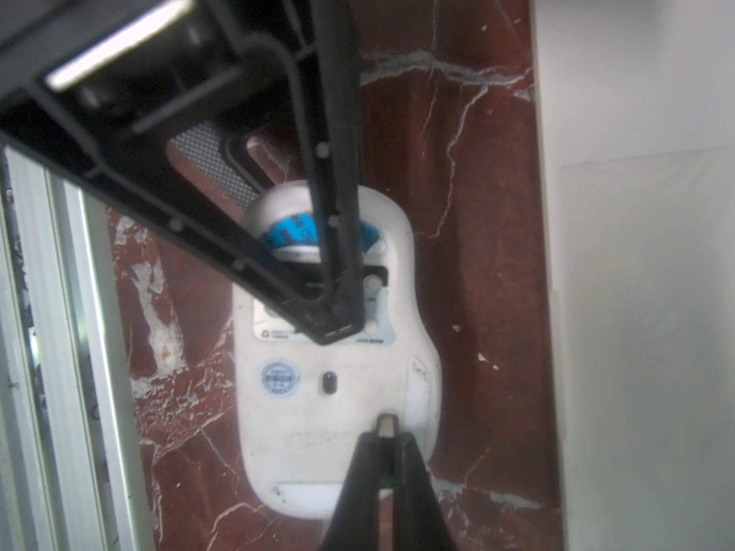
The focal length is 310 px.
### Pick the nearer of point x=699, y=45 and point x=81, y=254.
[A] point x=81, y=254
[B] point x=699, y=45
[B] point x=699, y=45

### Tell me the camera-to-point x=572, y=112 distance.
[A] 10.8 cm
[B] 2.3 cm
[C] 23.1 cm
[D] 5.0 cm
[A] 10.8 cm

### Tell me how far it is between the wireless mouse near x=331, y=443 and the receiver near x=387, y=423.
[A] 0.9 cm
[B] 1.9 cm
[B] 1.9 cm

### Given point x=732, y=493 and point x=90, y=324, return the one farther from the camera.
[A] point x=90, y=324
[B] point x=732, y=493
[A] point x=90, y=324

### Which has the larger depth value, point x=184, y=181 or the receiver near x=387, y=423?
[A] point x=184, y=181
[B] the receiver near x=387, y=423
[B] the receiver near x=387, y=423

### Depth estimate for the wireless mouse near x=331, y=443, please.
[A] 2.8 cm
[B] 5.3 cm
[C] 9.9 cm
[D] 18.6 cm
[C] 9.9 cm

